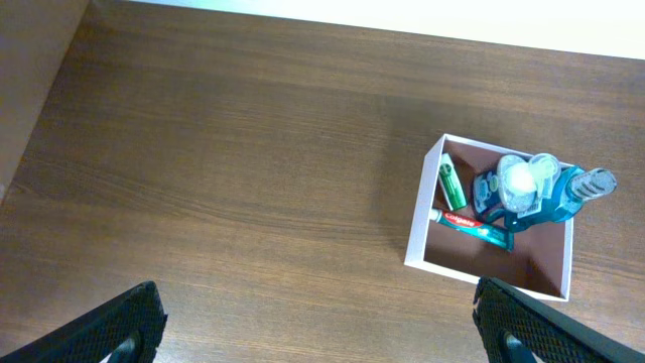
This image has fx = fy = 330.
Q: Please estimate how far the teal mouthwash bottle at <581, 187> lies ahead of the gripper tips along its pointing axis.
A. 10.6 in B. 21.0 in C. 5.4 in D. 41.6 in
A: A. 10.6 in
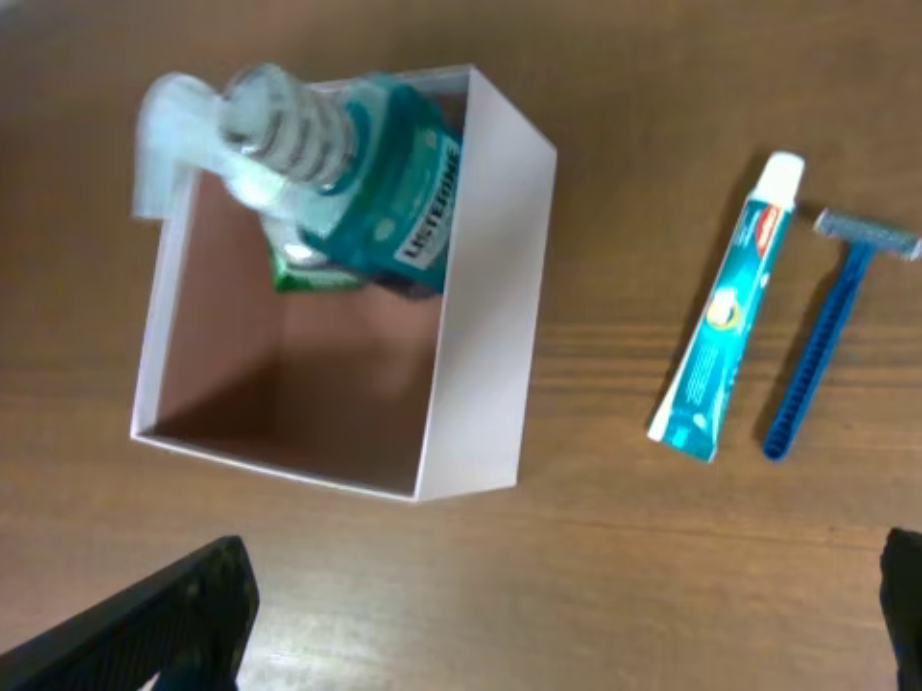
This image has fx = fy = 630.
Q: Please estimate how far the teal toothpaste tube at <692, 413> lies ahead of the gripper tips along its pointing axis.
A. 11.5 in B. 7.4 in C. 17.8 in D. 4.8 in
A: B. 7.4 in
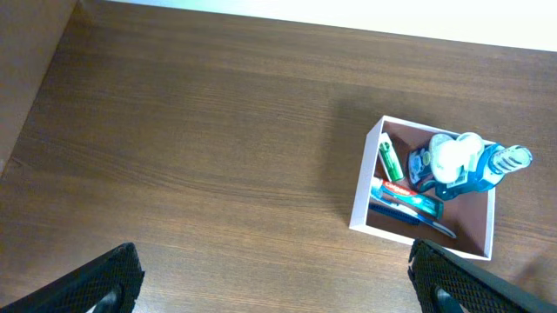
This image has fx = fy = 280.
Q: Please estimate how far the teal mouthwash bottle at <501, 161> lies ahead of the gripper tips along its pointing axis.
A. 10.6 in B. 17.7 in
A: A. 10.6 in
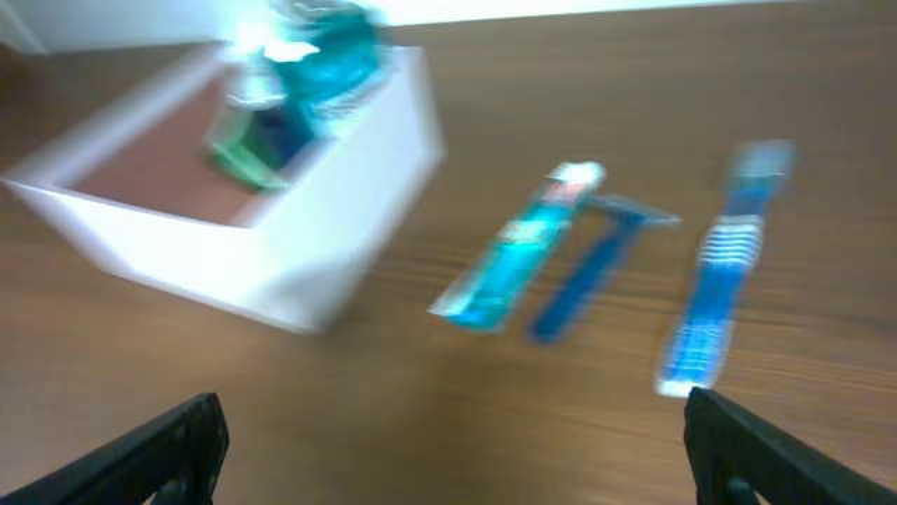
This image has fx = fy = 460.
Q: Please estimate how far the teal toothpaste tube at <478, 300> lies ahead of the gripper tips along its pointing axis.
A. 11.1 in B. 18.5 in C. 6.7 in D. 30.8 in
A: C. 6.7 in
